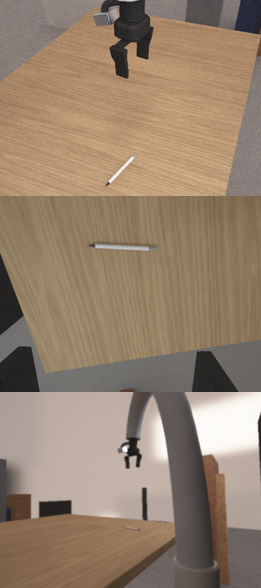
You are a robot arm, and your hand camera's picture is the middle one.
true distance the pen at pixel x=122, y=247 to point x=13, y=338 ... 1310 mm
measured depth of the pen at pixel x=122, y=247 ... 352 mm
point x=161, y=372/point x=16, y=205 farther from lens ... point x=161, y=372
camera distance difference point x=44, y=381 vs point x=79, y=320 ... 1042 mm
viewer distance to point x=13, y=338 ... 1330 mm
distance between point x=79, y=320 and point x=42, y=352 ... 115 mm
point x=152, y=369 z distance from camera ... 1426 mm
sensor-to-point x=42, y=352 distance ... 427 mm
